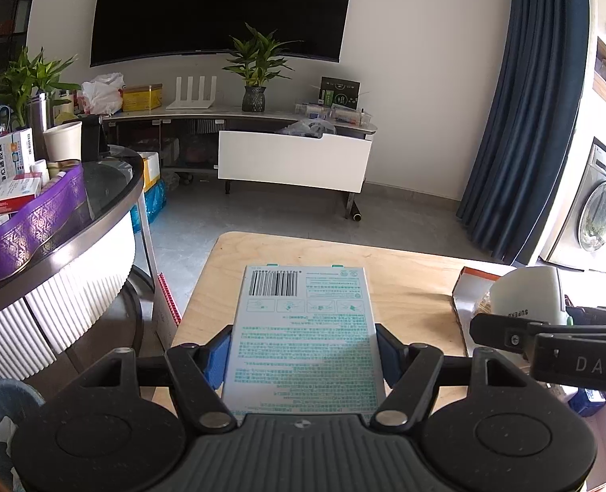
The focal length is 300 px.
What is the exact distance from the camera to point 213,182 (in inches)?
60.07

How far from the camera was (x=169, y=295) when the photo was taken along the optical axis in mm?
583

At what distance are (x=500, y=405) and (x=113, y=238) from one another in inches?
22.27

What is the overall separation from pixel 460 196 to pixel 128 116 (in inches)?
72.15

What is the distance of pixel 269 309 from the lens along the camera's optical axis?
0.14 m

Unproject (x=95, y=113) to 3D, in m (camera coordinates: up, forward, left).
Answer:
(0.636, 1.043, 0.964)

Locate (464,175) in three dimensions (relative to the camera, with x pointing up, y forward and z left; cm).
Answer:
(42.5, 154.0, -94.1)

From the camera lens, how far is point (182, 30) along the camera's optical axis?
3.559 feet

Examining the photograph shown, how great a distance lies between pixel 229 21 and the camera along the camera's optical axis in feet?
3.53

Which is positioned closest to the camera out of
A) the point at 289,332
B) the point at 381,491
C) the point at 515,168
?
the point at 381,491

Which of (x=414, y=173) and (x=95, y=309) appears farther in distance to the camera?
(x=414, y=173)

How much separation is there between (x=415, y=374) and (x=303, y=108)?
1294 mm

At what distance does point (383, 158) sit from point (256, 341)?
157.5cm

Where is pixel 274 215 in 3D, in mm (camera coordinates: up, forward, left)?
(134, 1313, 127)

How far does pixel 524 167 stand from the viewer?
1.05 metres

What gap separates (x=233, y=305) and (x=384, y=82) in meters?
1.41

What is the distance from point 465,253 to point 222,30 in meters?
1.56

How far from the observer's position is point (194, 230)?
113.5 cm

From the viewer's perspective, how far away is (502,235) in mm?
1170

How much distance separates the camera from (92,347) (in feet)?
1.95

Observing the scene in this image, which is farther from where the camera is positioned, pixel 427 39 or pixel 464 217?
pixel 464 217

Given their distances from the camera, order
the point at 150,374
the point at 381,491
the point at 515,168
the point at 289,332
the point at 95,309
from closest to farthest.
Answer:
the point at 381,491, the point at 150,374, the point at 289,332, the point at 95,309, the point at 515,168

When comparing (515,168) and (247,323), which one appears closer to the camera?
(247,323)
